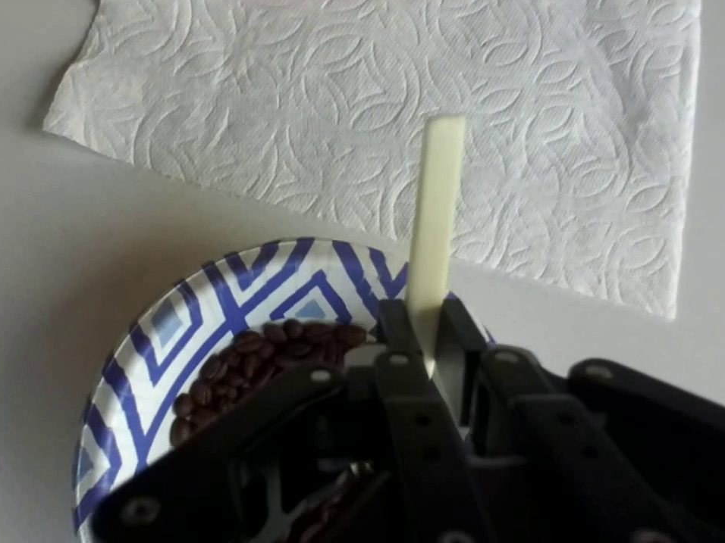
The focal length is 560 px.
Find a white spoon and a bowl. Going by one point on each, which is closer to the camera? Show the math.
White spoon: at (437, 203), depth: about 15.3 cm
Bowl: at (199, 323), depth: about 19.8 cm
Compare the depths: 15.3 < 19.8
Closer to the camera: white spoon
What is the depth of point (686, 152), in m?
0.26
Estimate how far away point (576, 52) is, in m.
0.27
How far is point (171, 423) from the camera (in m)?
0.21
